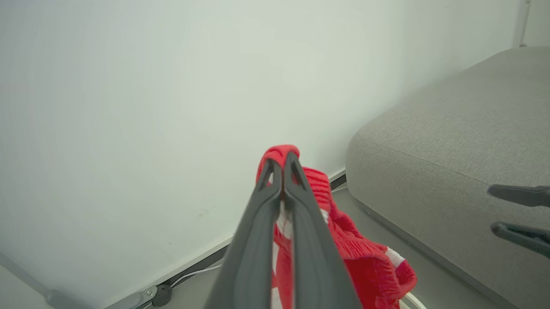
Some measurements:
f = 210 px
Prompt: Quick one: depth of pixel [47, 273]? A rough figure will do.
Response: Around 45 centimeters

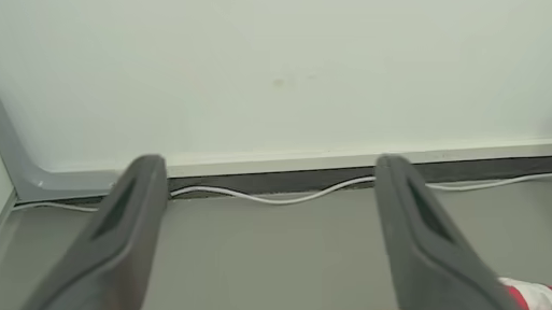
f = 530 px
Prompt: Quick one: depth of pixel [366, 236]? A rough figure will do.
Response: Around 72 centimeters

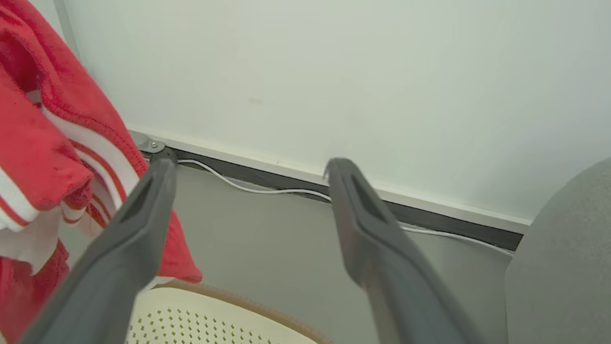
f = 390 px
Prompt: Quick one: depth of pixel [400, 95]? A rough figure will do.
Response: Around 61 centimeters

